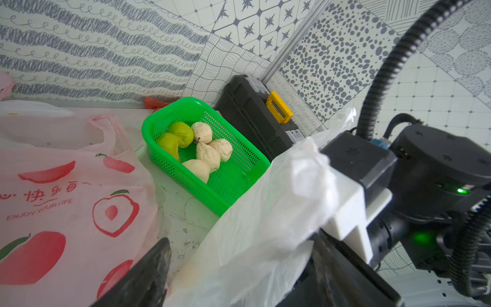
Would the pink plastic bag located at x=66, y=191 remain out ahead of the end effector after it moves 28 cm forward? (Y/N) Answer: N
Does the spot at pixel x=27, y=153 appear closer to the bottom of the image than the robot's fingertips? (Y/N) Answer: N.
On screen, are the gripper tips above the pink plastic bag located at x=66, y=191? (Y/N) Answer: N.
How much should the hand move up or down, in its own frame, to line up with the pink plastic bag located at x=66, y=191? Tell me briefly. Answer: It's 7.7 cm down.
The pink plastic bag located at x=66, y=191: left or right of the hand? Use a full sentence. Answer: Compared with the jaws, the pink plastic bag located at x=66, y=191 is off to the left.
